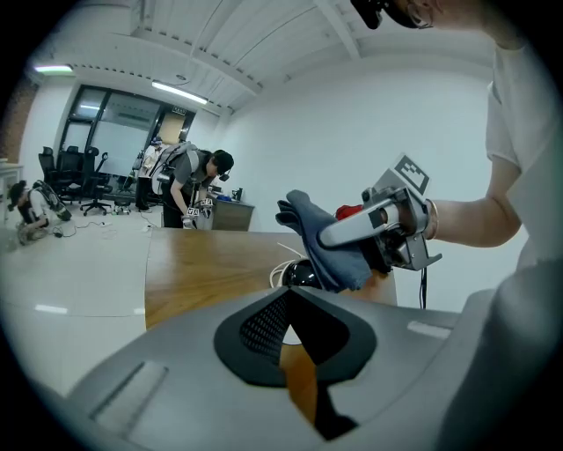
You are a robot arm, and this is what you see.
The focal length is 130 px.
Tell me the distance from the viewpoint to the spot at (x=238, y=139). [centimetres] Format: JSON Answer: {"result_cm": 214.1}
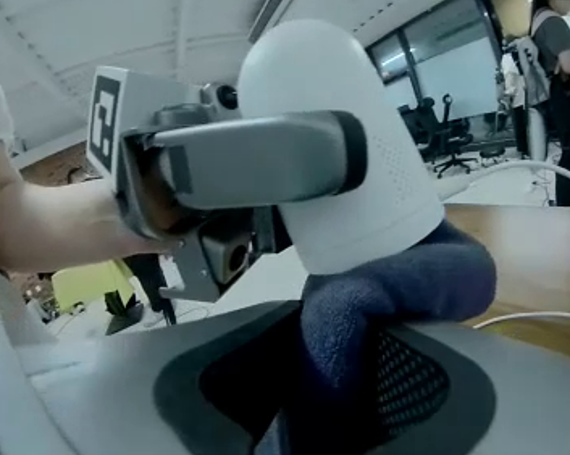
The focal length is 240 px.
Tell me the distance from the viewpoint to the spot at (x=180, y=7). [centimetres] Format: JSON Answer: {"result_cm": 181.7}
